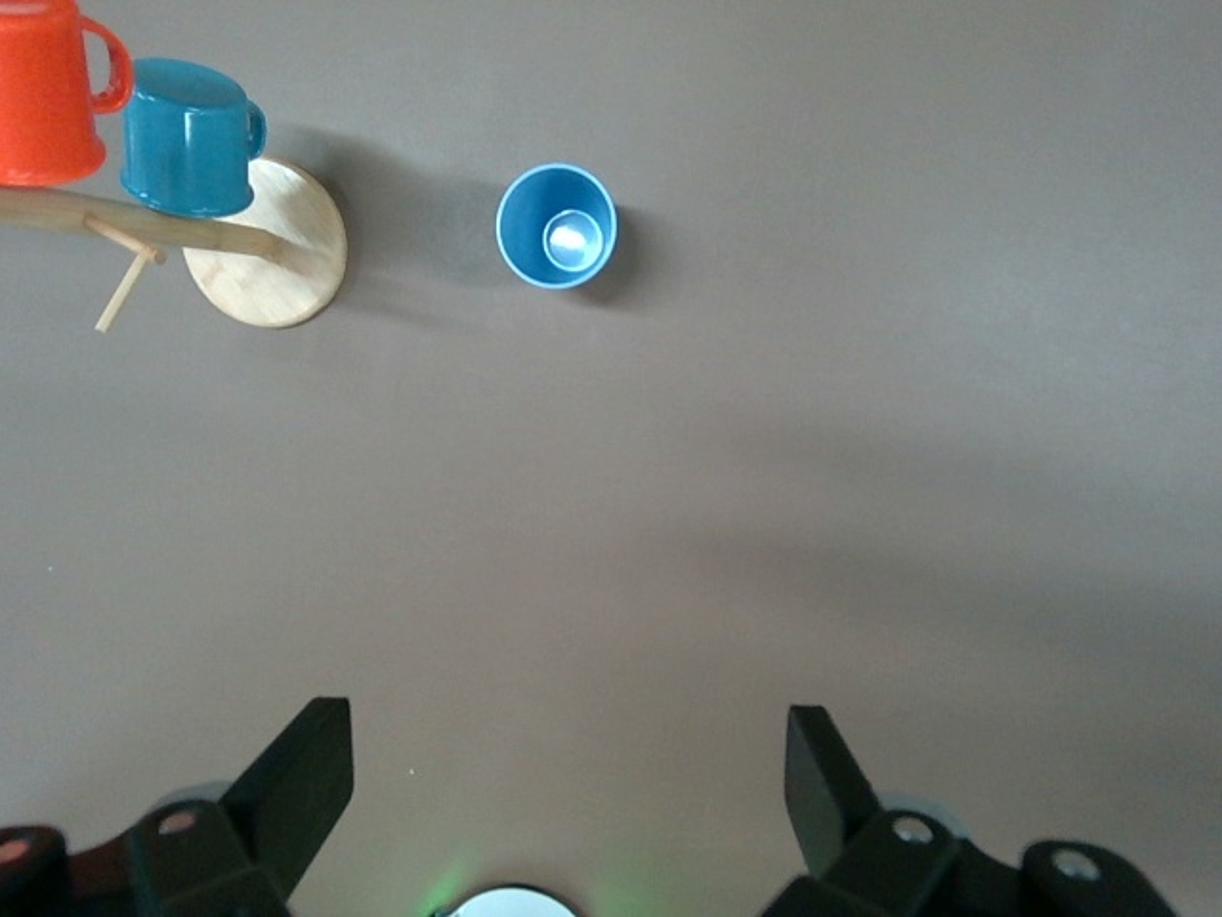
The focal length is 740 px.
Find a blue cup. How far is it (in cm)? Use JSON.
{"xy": [193, 128], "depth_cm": 43.0}
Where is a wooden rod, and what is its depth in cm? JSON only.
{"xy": [35, 209], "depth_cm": 35.7}
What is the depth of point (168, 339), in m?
0.62
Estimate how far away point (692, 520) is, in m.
0.63
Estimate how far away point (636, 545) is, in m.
0.63
